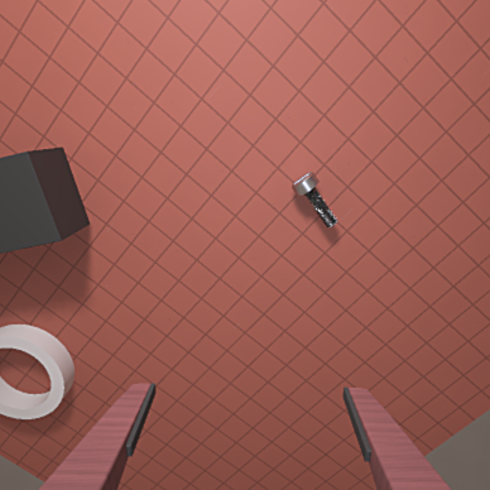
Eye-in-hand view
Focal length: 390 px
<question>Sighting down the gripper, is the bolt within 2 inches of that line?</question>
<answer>No</answer>
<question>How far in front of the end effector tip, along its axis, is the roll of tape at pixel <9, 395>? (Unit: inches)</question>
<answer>About 9.5 inches</answer>
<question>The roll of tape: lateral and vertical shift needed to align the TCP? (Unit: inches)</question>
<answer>Left: 10.5 inches, down: 7.5 inches</answer>
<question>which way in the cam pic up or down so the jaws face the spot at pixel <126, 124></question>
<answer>Up</answer>
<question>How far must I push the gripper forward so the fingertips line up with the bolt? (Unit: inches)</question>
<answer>About 8.8 inches</answer>
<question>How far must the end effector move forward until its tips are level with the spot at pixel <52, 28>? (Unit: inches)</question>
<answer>About 9.5 inches</answer>
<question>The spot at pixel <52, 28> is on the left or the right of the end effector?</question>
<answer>Left</answer>
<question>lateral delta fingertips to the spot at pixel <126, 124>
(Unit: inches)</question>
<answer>Left: 4.3 inches</answer>
